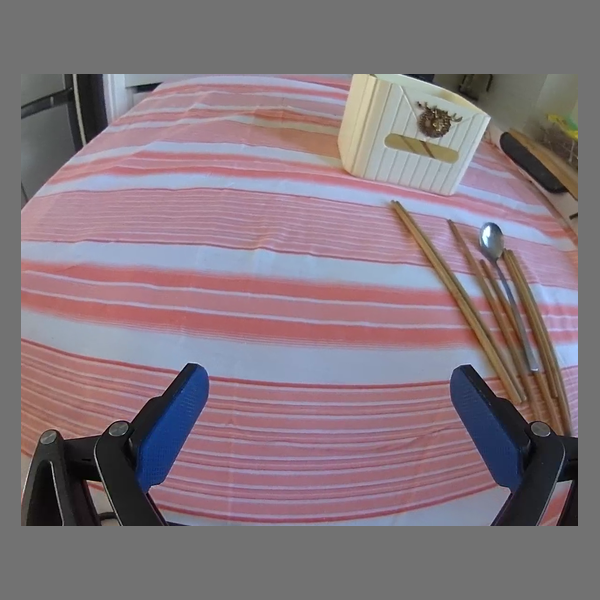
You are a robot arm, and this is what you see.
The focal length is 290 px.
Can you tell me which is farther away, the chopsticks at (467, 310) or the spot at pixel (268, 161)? spot at pixel (268, 161)
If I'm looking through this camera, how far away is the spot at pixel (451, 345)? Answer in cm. 19.1
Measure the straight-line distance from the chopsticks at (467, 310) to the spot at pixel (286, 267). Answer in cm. 14.9
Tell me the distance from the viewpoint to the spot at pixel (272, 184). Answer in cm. 28.1
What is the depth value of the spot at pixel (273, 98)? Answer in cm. 47.6
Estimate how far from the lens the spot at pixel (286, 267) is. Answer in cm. 21.8
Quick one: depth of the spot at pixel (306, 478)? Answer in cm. 13.1
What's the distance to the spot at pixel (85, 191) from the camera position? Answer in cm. 25.3
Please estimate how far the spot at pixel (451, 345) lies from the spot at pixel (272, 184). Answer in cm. 22.6
